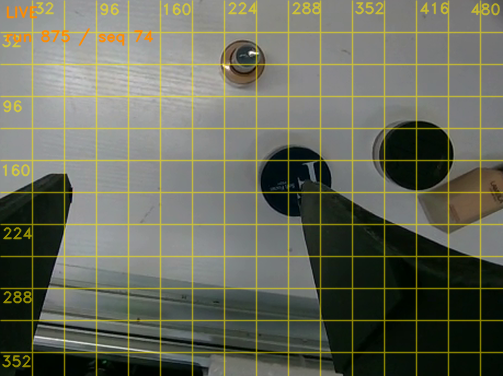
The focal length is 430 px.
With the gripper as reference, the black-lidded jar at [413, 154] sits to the right.
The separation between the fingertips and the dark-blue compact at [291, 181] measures 25 centimetres.
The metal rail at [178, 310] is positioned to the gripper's left.
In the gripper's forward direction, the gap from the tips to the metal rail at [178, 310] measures 6 centimetres.
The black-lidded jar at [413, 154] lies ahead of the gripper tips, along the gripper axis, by 15 centimetres.
